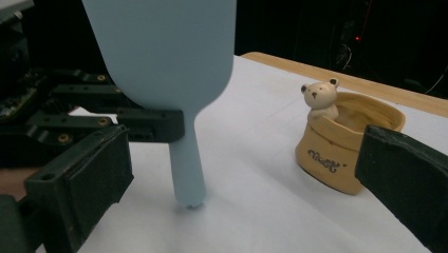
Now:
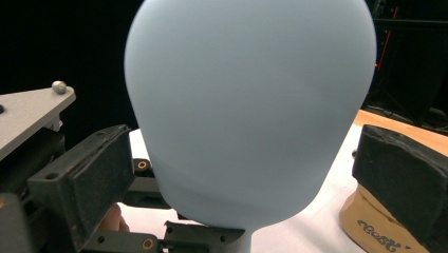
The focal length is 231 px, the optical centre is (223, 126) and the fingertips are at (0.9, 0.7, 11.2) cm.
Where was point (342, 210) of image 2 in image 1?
[296, 146]
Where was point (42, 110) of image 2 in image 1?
out of view
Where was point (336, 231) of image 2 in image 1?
[292, 166]
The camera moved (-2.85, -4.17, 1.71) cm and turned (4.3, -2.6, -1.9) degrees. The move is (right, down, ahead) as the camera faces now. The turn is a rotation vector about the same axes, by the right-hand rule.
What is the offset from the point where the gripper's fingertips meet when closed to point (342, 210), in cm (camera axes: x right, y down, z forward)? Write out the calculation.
Same point in image 1: (296, 146)
Lens distortion: small
Corrected for the turn = (296, 146) rotated by (-4.3, 2.6, 1.9) degrees = (307, 167)
Shift in y = 167 − 210 = -43 px
Pixels from centre = 167 − 126 = 41 px
Depth = (focal length × move down − pixels from centre × move ahead) ÷ shift = (231 × (-4.17) − 41 × 1.71) ÷ (-43) = (-963.27 − 70.11) ÷ (-43) = -1033.38 ÷ (-43) = 24.0 cm
Right of the camera ≈ 12.5 cm
Down from the camera ≈ 8.9 cm
Offset = (right, down, depth) − fingertips = (12.5, 8.9, 24.0) − (0.9, 0.7, 11.2) = (11.6, 8.2, 12.8) cm
If I closed now, would that point be between the fingertips? no
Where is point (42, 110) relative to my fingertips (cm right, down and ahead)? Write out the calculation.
Same point in image 1: out of view, so can't triangulate
Estimated depth ≈ 10.0 cm
Right of the camera = (x − centre x) × depth ÷ focal length = (42 − 223) × 10.0 ÷ 231 = -7.8 cm
Down from the camera = (y − centre y) × depth ÷ focal length = (110 − 126) × 10.0 ÷ 231 = -0.7 cm
Offset = (right, down, depth) − fingertips = (-7.8, -0.7, 10.0) − (0.9, 0.7, 11.2) = (-8.7, -1.4, -1.2) cm
If I closed now, would that point be between the fingertips? no
